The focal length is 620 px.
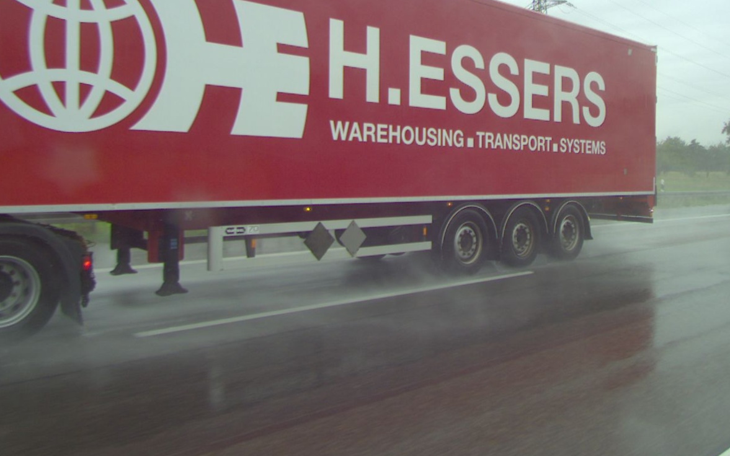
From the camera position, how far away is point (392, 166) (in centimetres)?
794

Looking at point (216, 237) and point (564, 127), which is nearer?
point (216, 237)

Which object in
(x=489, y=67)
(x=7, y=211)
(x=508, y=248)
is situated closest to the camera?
(x=7, y=211)

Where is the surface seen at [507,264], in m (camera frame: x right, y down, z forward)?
(2.21, 0.54, 9.51)

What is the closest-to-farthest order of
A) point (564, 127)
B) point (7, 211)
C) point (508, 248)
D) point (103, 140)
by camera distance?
1. point (7, 211)
2. point (103, 140)
3. point (508, 248)
4. point (564, 127)

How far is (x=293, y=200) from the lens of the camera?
6.93 metres

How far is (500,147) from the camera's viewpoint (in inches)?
360

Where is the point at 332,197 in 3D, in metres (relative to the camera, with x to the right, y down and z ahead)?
(-0.37, -0.35, 7.26)

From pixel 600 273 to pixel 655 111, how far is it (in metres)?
5.00

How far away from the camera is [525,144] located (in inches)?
374

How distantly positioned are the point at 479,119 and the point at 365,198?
94.4 inches

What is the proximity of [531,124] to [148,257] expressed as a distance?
20.1 ft

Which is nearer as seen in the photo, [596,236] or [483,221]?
[483,221]

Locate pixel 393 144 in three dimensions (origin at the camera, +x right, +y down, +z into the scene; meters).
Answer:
(0.37, -1.04, 7.88)

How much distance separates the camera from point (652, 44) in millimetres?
11815

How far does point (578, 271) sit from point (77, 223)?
21.6 feet

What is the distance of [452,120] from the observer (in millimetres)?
8474

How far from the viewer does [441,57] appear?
8274 millimetres

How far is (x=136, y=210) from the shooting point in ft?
19.5

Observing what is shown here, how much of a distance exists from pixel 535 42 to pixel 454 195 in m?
2.98

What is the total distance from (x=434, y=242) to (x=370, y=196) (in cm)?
123

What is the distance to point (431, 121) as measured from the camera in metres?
8.22

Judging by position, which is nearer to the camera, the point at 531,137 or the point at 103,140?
the point at 103,140
